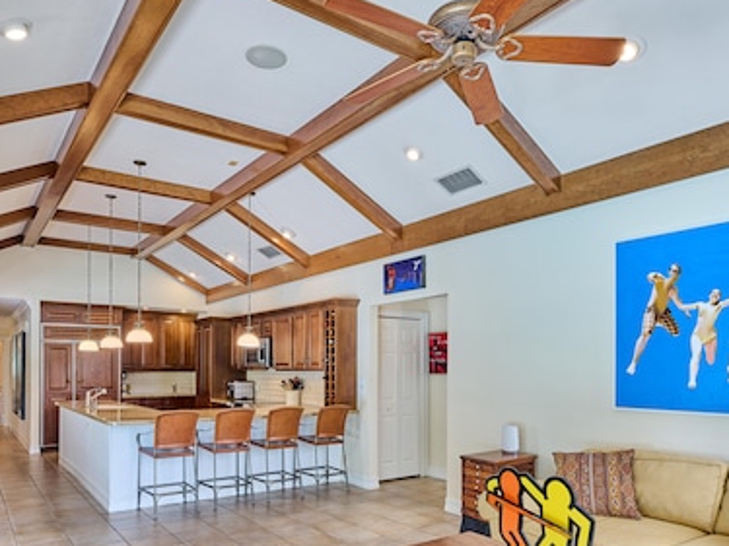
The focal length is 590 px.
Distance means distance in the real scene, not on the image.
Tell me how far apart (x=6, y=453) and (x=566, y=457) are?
365 inches

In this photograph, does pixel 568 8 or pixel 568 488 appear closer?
pixel 568 488

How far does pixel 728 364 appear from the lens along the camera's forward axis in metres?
3.69

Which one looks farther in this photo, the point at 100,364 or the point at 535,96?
the point at 100,364

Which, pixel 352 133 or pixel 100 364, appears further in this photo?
pixel 100 364

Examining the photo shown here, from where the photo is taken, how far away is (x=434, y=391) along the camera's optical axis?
761 centimetres

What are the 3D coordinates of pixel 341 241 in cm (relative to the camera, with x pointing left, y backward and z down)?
(29, -743, -35)

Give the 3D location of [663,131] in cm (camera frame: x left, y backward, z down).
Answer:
(-204, -413, -94)

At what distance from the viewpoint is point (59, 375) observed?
10.1m

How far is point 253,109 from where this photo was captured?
16.7ft

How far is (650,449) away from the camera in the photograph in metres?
4.02

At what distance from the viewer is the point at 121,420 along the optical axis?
233 inches

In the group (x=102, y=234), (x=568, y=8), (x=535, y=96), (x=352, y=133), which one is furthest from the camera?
(x=102, y=234)

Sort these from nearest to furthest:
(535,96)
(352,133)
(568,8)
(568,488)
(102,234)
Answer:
1. (568,488)
2. (568,8)
3. (535,96)
4. (352,133)
5. (102,234)

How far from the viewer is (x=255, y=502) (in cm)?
605

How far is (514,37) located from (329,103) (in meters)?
2.62

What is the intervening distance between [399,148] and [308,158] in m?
1.04

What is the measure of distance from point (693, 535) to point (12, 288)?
10133mm

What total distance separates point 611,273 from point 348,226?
3.34 meters

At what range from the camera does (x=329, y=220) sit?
715 cm

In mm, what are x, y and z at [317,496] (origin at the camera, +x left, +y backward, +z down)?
(522, -6337, 2519)

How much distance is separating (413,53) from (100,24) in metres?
1.85

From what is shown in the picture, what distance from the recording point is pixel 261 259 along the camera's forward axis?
29.3ft
